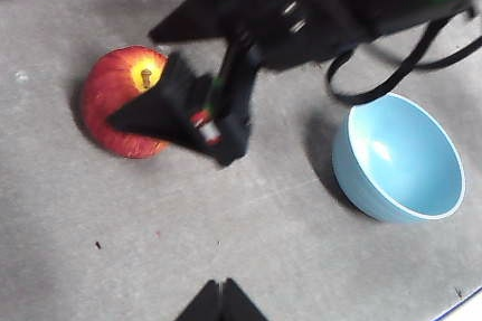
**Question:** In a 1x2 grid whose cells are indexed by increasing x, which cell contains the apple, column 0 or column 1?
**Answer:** column 0

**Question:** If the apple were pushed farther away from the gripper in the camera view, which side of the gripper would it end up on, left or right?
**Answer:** left

